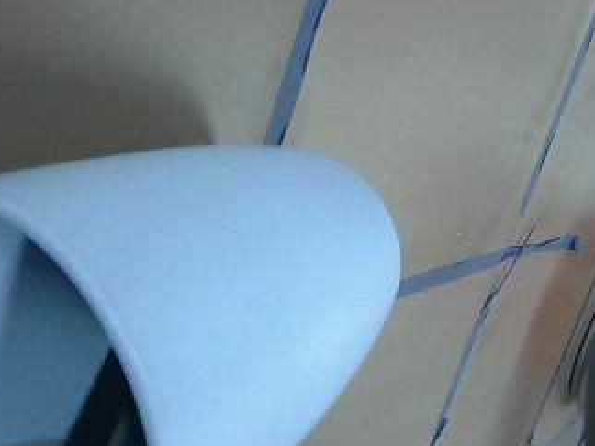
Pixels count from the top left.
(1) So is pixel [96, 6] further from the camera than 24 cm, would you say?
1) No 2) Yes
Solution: 1
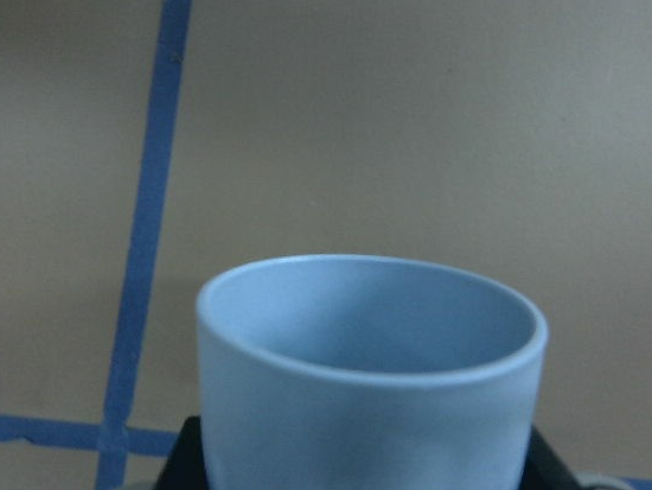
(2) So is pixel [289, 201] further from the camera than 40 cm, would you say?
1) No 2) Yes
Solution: 1
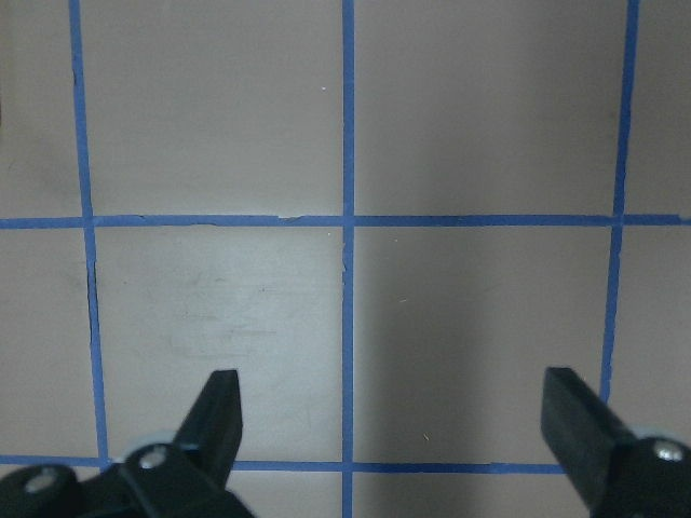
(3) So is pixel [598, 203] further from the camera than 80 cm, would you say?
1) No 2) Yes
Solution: 1
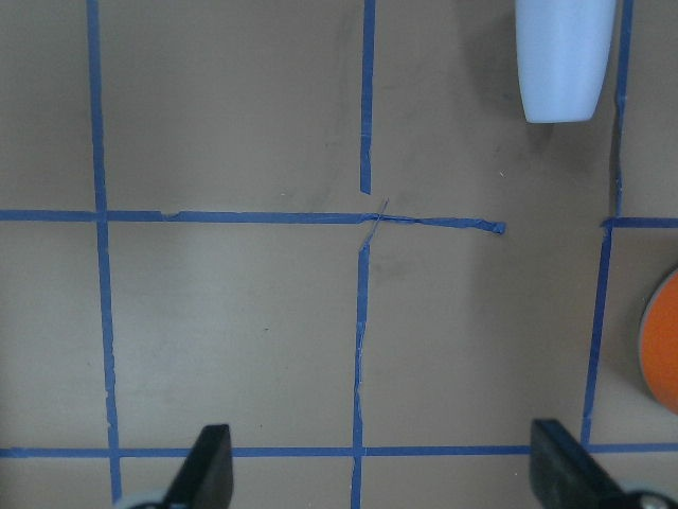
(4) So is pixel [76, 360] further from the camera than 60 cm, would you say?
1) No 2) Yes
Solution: 1
